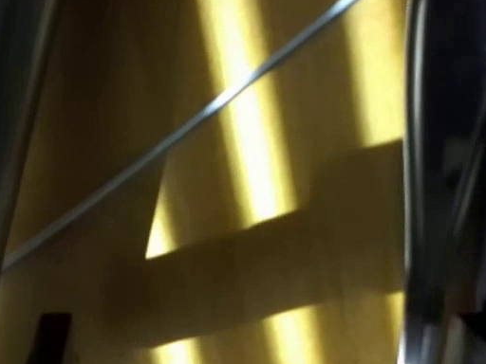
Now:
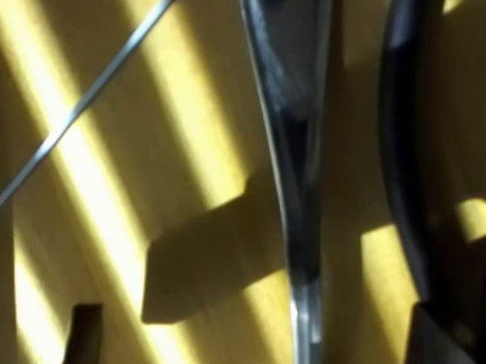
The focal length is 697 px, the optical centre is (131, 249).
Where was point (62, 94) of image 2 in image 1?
[248, 49]
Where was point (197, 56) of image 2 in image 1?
[401, 35]
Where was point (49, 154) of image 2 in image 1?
[219, 112]
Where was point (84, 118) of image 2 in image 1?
[264, 80]
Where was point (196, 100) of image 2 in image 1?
[387, 83]
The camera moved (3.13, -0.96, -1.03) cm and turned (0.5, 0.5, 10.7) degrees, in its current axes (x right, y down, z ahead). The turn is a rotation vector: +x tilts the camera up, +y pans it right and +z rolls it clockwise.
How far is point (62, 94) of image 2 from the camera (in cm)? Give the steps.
In image 1: (248, 49)
Lens distortion: small
Corrected for the turn = (248, 49) rotated by (-0.5, -0.5, -10.7) degrees = (203, 38)
Shift in x = 203 - 62 = 141 px
Pixels from centre = 203 - 131 = 72 px
Depth = (focal length · move right - pixels from centre · move ahead) / shift = (697 · 3.13 - 72 · (-1.03)) / 141 = (2181.61 - (-74.16)) / 141 = 2255.77 / 141 = 16.0 cm
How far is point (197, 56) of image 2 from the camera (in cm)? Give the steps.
In image 1: (401, 35)
Lens distortion: small
Corrected for the turn = (401, 35) rotated by (-0.5, -0.5, -10.7) degrees = (350, -3)
Shift in x = 350 - 197 = 153 px
Pixels from centre = 350 - 131 = 219 px
Depth = (focal length · move right - pixels from centre · move ahead) / shift = (697 · 3.13 - 219 · (-1.03)) / 153 = (2181.61 - (-225.57)) / 153 = 2407.18 / 153 = 15.7 cm
